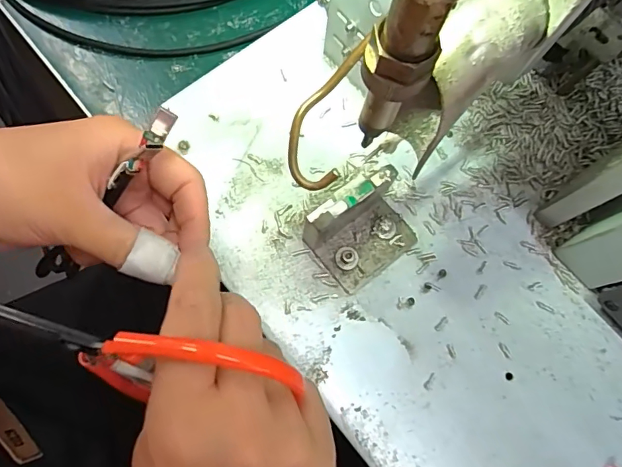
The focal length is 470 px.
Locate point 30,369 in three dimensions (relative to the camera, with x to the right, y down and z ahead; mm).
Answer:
(-218, 106, 362)

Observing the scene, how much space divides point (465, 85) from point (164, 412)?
144mm

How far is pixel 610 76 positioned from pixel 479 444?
9.20 inches

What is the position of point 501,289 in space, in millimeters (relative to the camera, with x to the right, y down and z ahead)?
(103, 30, 258)

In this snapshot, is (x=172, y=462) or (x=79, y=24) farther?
(x=79, y=24)

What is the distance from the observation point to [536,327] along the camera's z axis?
0.254 metres

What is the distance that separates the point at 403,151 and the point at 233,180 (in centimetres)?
10.0

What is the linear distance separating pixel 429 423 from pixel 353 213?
0.371 feet

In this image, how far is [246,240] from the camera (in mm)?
255

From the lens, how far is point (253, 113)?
275 mm

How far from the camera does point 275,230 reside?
0.845 ft

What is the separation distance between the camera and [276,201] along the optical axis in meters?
0.262

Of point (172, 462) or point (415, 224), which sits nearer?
point (172, 462)

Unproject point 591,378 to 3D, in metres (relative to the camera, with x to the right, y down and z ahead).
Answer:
(0.145, 0.075, 0.249)

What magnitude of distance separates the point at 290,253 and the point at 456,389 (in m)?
0.110

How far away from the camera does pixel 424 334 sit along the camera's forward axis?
0.816 ft

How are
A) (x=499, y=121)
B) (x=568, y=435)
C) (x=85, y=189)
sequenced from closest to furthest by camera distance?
(x=85, y=189) → (x=568, y=435) → (x=499, y=121)

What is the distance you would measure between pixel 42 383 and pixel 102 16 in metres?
0.273

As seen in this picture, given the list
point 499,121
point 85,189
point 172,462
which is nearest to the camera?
point 172,462

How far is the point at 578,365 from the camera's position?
25.0 cm

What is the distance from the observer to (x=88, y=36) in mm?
297

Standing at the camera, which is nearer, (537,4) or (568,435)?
(537,4)

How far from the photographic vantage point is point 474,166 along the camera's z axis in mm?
276
